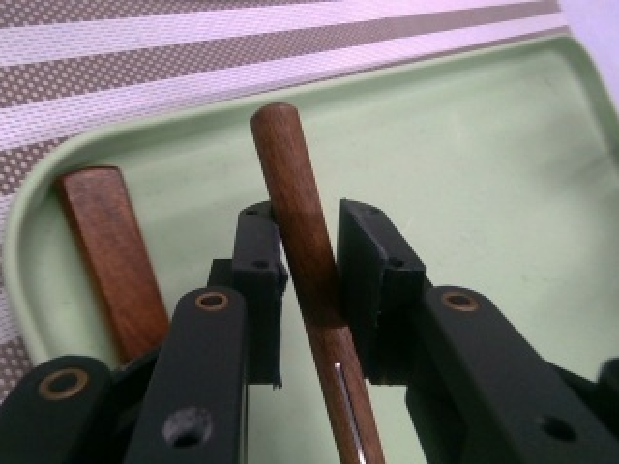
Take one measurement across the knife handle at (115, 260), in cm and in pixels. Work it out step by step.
Real size ≈ 1.4 cm
Edge pixels: (88, 270), (145, 251)
Apparent size = sqrt((145 - 88)^2 + (270 - 251)^2) = 60 px
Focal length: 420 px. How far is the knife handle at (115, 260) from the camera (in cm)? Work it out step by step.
Distance = focal length * real size / apparent size = 420 * 1.4 / 60 = 9.8 cm
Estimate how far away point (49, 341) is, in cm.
9.9
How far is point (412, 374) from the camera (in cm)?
7.8
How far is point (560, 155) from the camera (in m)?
0.26
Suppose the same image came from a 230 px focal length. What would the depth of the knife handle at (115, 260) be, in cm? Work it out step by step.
Distance = focal length * real size / apparent size = 230 * 1.4 / 60 = 5.4 cm
